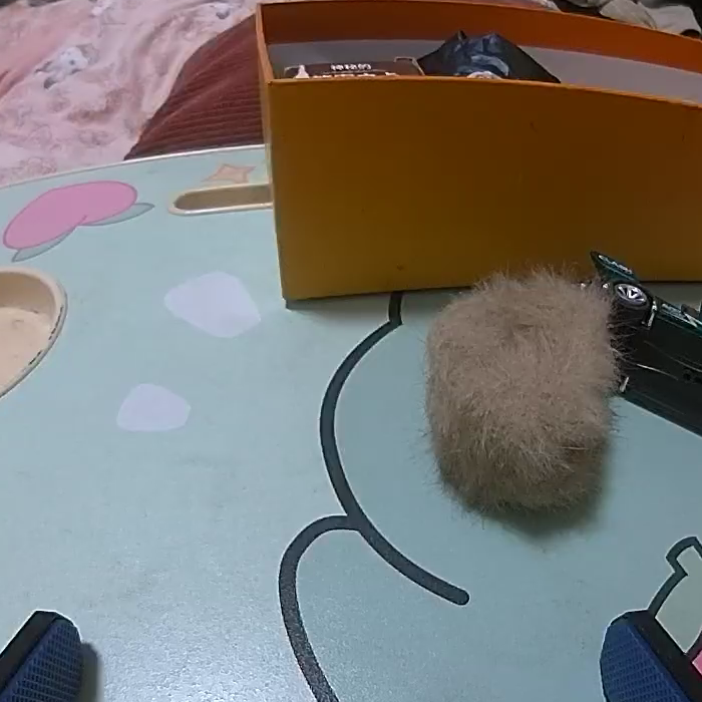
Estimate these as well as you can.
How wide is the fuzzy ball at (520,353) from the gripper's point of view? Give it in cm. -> 3.9 cm
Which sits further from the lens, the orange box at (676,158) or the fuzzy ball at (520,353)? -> the orange box
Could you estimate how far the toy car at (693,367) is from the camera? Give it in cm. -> 13.5 cm
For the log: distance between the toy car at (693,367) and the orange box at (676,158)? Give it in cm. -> 6.2 cm
